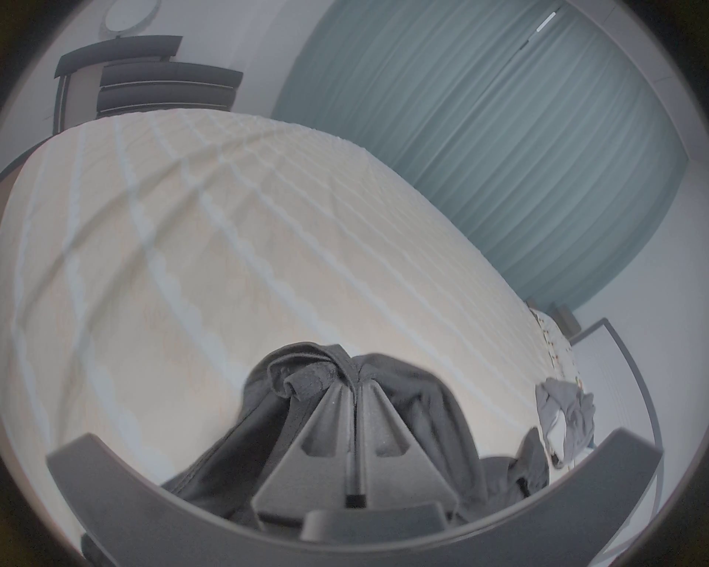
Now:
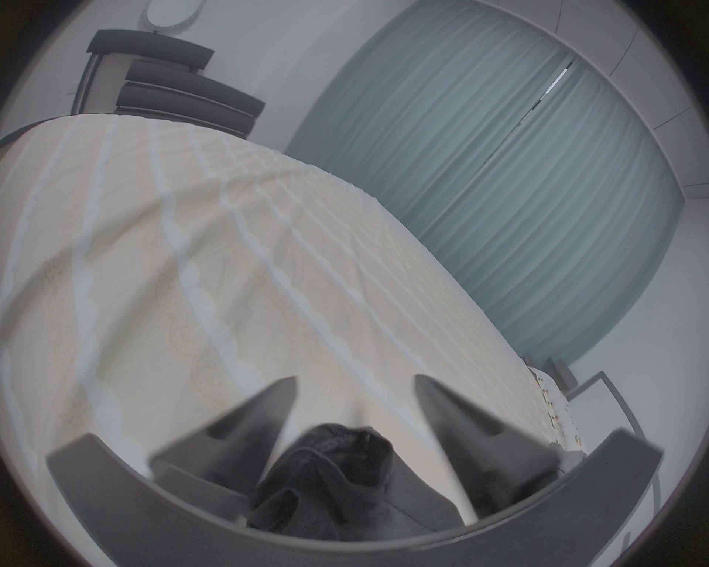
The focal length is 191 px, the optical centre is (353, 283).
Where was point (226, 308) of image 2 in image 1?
[229, 215]
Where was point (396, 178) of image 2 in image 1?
[386, 126]
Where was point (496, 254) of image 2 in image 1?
[493, 196]
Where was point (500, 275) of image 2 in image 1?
[498, 216]
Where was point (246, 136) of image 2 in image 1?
[229, 108]
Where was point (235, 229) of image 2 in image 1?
[232, 174]
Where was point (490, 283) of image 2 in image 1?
[489, 225]
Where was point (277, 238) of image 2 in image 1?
[263, 178]
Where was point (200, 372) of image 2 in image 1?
[214, 243]
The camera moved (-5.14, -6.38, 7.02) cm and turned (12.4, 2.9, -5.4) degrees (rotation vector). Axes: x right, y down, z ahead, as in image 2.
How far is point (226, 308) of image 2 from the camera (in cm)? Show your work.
In image 1: (229, 215)
Lens distortion: too large to triangulate
Depth ≈ 11.5 cm
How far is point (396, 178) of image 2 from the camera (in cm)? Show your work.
In image 1: (386, 126)
Lens distortion: too large to triangulate
Depth ≈ 135.4 cm
